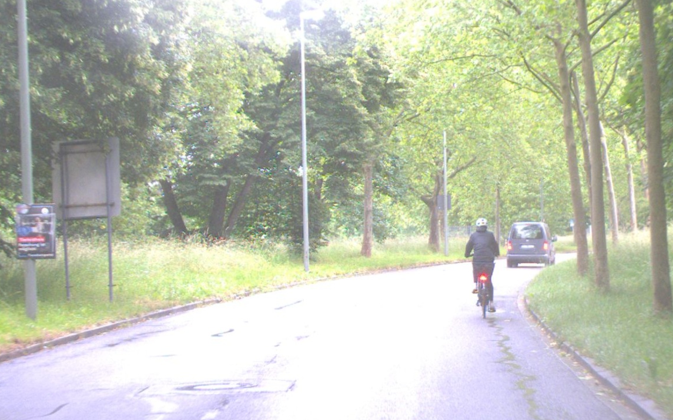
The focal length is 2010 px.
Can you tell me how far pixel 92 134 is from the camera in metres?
42.6

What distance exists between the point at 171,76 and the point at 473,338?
11.9 metres

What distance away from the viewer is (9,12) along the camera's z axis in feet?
122

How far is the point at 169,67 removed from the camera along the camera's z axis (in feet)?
128

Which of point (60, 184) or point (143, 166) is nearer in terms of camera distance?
point (60, 184)

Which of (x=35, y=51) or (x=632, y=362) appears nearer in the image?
(x=632, y=362)

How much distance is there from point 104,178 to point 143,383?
18.2 metres

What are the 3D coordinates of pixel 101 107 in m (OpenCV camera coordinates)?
(-4.44, -1.94, 38.41)

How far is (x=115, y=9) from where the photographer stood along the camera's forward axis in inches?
1488

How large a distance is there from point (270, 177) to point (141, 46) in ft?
138

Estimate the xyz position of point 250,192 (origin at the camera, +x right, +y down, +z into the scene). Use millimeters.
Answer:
(-3398, -691, 80071)

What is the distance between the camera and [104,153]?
38.8 metres

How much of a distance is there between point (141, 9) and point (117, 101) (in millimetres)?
1765

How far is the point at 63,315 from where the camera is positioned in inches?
1326

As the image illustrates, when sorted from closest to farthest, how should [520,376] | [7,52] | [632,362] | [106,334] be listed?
[632,362]
[520,376]
[106,334]
[7,52]

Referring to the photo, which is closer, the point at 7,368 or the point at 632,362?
the point at 632,362

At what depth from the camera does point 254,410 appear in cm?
1753

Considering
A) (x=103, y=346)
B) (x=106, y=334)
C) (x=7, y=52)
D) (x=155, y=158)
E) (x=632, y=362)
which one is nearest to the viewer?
(x=632, y=362)

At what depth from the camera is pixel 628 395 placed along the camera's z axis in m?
18.7

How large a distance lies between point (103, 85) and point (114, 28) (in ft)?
3.63

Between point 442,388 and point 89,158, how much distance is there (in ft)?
67.1

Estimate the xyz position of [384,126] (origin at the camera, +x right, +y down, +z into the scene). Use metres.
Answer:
(1.87, -3.21, 77.69)

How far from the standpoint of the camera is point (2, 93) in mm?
42779
